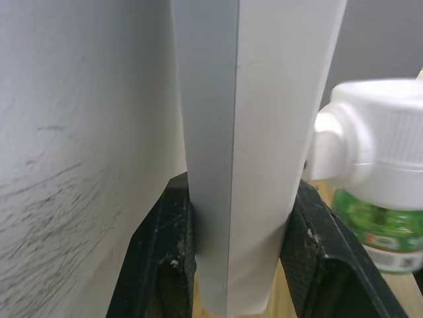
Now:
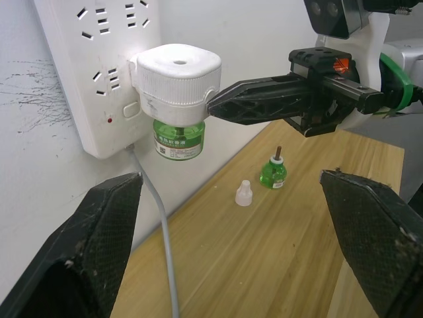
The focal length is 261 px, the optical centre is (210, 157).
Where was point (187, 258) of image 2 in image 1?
out of view
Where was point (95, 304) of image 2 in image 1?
on the gripper
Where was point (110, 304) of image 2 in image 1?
on the gripper
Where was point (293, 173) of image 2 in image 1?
hidden
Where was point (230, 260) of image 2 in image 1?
out of view
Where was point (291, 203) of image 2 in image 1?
hidden
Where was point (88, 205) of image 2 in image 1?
on the gripper
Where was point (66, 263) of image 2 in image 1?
on the gripper
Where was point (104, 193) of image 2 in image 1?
on the gripper
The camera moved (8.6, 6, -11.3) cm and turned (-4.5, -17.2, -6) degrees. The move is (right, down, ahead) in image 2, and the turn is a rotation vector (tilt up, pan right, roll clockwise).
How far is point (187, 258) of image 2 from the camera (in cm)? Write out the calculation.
Match in image 1: out of view, so can't triangulate
Depth ~ 33.7 cm
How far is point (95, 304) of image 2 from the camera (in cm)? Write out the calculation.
Match in image 1: it moves with the camera, so can't triangulate
Depth ~ 6.3 cm
